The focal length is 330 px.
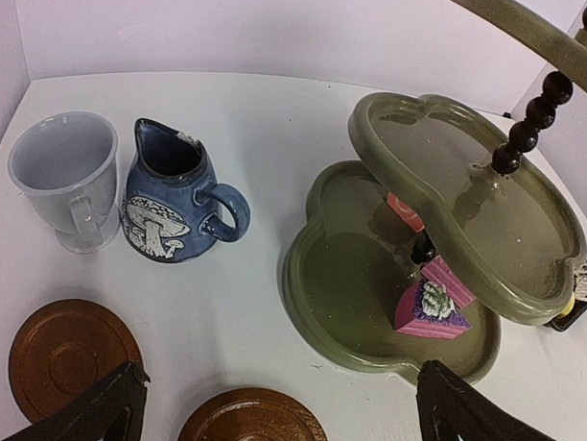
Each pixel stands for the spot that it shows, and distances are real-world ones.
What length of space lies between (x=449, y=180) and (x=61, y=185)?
312mm

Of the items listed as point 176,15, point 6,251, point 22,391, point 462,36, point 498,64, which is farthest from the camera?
point 498,64

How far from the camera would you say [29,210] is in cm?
24.7

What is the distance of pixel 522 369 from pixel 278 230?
1.082ft

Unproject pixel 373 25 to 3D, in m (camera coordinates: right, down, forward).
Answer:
(0.139, -0.331, 0.481)

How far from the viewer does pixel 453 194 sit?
0.210 meters

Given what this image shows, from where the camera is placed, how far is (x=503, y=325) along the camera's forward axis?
0.324m

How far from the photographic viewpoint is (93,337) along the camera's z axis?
202 millimetres

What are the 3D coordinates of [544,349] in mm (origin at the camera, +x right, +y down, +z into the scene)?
(328, 168, 318)

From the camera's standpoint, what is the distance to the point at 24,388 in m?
0.157

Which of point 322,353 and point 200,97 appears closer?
point 322,353

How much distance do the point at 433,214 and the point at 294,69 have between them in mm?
438

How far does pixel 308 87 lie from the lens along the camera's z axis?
501 mm

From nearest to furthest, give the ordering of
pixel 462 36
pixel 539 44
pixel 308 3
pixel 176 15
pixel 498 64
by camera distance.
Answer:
pixel 539 44, pixel 176 15, pixel 308 3, pixel 462 36, pixel 498 64

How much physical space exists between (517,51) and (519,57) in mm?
26

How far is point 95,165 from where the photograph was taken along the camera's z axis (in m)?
0.235

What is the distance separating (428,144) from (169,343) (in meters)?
0.256

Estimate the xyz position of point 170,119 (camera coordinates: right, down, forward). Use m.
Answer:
(-0.152, -0.124, 0.372)

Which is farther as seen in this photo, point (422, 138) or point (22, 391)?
point (422, 138)

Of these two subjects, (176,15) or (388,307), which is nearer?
(388,307)

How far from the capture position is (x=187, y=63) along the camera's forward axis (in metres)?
0.456

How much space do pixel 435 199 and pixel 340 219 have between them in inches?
6.62

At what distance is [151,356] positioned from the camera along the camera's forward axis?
21.6 cm
